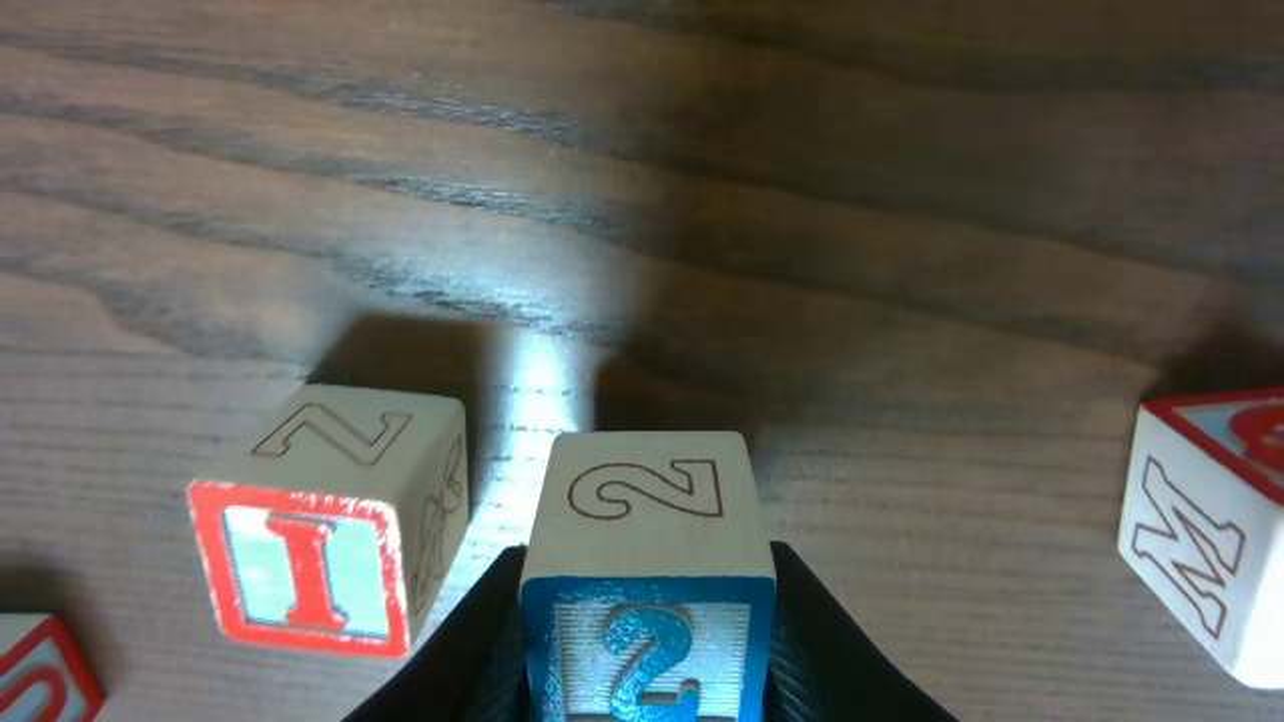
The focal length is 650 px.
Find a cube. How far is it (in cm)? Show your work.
Pixel: (649, 572)
Endpoints: (522, 577), (773, 577)
Apparent size = 773 - 522 = 251 px
Real size ≈ 2.8 cm
Depth = focal length × real size / apparent size = 650 × 2.8 / 251 = 7.3 cm
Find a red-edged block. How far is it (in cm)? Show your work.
Pixel: (1200, 524)
Endpoints: (1200, 396), (1200, 642)
Apparent size = 642 - 396 = 246 px
Real size ≈ 3.7 cm
Depth = focal length × real size / apparent size = 650 × 3.7 / 246 = 9.8 cm
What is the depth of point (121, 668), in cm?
14.9
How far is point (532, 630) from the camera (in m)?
0.08
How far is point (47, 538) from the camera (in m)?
0.13
